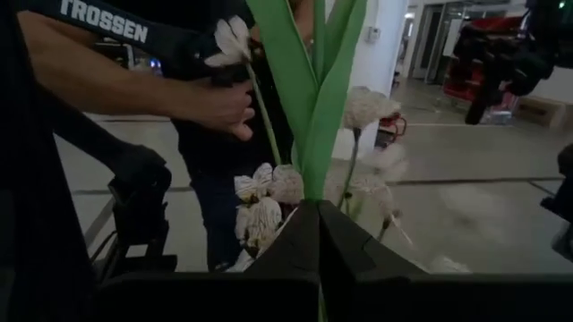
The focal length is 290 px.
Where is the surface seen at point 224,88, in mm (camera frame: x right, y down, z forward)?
(-82, -94, 369)

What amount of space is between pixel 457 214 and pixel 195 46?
8.242ft

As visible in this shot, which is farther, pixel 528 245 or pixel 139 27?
pixel 528 245

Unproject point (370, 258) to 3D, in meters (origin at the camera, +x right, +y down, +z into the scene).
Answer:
(0.018, 0.021, 0.063)

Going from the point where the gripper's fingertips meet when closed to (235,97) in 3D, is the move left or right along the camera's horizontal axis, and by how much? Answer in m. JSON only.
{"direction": "left", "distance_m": 0.079}

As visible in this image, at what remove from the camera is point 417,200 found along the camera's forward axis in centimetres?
245.7

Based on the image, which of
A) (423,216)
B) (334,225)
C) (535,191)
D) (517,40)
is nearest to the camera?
(334,225)

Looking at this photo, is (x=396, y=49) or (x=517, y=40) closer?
(x=517, y=40)

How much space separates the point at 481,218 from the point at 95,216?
2.75 metres

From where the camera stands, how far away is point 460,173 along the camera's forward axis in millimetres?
2957

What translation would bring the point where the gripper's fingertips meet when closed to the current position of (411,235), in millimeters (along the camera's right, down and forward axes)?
(841, 487, 1918)

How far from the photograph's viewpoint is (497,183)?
2849 mm

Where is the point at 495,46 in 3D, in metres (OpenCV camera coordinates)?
(0.389, -0.221, 0.544)

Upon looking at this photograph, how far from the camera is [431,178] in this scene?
2812mm

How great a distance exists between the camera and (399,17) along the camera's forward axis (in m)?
2.43

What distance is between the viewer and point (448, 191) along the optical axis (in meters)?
2.63

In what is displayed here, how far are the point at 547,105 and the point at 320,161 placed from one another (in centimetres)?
574.9

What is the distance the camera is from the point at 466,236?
6.738 feet

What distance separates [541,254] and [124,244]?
248.6 centimetres

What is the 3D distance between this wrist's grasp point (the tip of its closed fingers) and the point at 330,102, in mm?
42

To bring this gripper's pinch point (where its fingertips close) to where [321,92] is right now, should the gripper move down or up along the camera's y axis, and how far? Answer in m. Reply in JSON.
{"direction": "up", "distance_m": 0.045}

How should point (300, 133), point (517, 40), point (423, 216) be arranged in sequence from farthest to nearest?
point (423, 216) > point (517, 40) > point (300, 133)

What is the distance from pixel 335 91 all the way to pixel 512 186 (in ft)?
11.35

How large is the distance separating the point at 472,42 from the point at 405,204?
2.00 metres

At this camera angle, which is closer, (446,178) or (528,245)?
(528,245)

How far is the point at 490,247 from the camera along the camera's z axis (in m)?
1.97

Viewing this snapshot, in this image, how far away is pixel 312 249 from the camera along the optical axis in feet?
0.23
